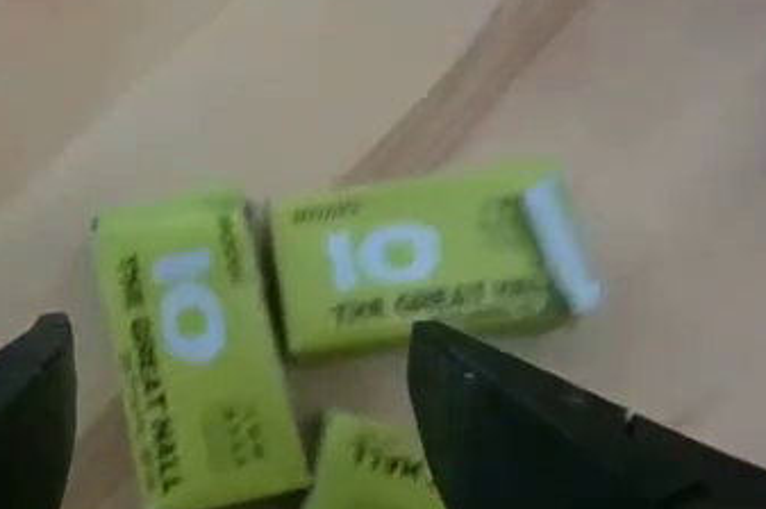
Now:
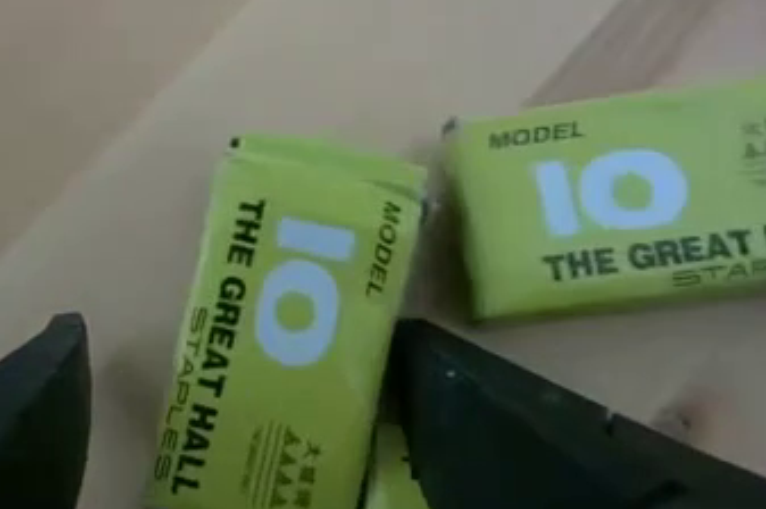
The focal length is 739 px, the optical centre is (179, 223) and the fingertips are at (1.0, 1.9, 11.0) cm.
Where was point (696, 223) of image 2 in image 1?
[445, 279]
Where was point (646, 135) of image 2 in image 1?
[413, 212]
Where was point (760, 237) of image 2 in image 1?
[490, 289]
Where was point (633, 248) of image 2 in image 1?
[397, 299]
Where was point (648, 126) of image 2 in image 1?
[415, 205]
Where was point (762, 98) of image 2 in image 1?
[500, 184]
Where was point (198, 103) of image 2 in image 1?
[92, 176]
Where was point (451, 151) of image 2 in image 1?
[269, 224]
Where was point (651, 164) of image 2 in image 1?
[415, 234]
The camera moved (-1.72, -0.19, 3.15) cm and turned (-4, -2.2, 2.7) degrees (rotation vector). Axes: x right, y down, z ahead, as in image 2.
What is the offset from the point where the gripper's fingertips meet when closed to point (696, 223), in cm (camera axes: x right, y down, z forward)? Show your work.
Match in image 1: (445, 279)
Lens distortion: small
Without the rotation = (445, 279) rotated by (4, 2.2, -2.7) degrees = (478, 214)
Shift in x = 478 - 696 = -218 px
Pixels from centre = 478 - 179 = 299 px
Depth = (focal length * move right - pixels from centre * move ahead) / shift = (739 * (-1.72) - 299 * 3.15) / (-218) = (-1271.08 - 941.85) / (-218) = -2212.93 / (-218) = 10.2 cm
Right of the camera = (x - centre x) * depth / focal length = (696 - 179) * 10.2 / 739 = 7.1 cm
Down from the camera = (y - centre y) * depth / focal length = (223 - 223) * 10.2 / 739 = 0.0 cm
Offset = (right, down, depth) - fingertips = (7.1, 0.0, 10.2) - (1.0, 1.9, 11.0) = (6.1, -1.9, -0.8) cm
Between the fingers? no
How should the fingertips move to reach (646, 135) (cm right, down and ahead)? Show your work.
Match in image 1: (413, 212)
Lens distortion: small
Without the rotation = (413, 212) rotated by (4, 2.2, -2.7) degrees = (444, 148)
Shift in x = 444 - 646 = -202 px
Pixels from centre = 444 - 179 = 265 px
Depth = (focal length * move right - pixels from centre * move ahead) / shift = (739 * (-1.72) - 265 * 3.15) / (-202) = (-1271.08 - 834.75) / (-202) = -2105.83 / (-202) = 10.4 cm
Right of the camera = (x - centre x) * depth / focal length = (646 - 179) * 10.4 / 739 = 6.6 cm
Down from the camera = (y - centre y) * depth / focal length = (135 - 223) * 10.4 / 739 = -1.2 cm
Offset = (right, down, depth) - fingertips = (6.6, -1.2, 10.4) - (1.0, 1.9, 11.0) = (5.6, -3.1, -0.6) cm
Between the fingers? no
